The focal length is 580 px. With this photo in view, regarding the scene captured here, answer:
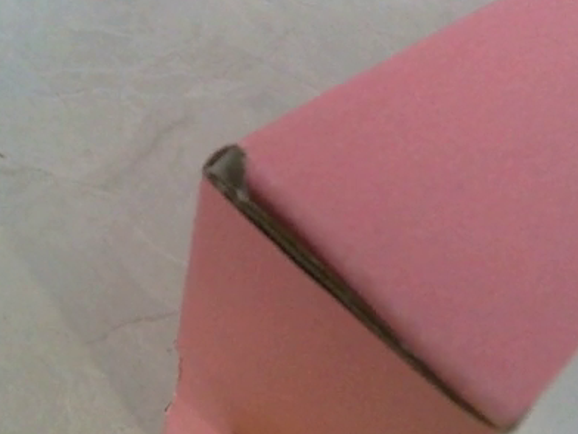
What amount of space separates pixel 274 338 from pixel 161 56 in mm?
167

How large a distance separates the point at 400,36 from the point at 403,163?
207mm

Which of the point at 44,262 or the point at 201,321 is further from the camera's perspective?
the point at 44,262

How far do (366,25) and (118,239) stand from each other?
13.8 centimetres

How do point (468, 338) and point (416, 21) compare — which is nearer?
point (468, 338)

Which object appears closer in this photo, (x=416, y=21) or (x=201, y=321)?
(x=201, y=321)

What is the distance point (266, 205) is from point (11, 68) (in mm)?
171

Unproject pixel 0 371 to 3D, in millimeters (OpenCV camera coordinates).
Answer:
(-74, 40, 146)

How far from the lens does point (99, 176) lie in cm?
17.9

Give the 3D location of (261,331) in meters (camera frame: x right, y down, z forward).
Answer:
(-0.003, 0.012, 0.062)

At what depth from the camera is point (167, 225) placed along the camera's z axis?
178 mm

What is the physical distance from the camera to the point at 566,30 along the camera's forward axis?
0.063m

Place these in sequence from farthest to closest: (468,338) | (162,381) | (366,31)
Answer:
1. (366,31)
2. (162,381)
3. (468,338)

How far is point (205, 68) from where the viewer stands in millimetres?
210

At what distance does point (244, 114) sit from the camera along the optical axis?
20.5cm

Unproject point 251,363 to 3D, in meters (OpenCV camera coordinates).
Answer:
(-0.005, 0.018, 0.069)

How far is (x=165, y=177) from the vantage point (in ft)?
0.607

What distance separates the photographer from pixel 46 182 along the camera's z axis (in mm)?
174

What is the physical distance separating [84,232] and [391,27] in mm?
153

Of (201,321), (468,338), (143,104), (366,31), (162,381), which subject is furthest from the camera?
(366,31)

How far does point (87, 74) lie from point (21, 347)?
0.093 metres

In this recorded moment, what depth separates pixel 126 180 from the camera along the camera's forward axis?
0.181 metres

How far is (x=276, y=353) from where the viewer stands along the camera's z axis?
2.45 inches
